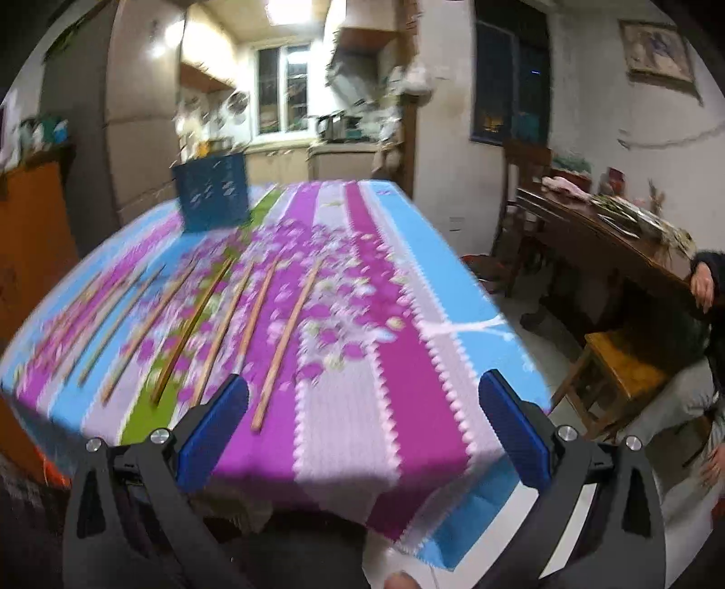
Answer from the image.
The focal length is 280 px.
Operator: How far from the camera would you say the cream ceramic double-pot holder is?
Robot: This image doesn't seem to have a cream ceramic double-pot holder in it.
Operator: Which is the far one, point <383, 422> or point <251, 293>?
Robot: point <251, 293>
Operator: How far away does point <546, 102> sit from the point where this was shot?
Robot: 141.5 centimetres
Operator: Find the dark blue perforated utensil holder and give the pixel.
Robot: <213, 193>
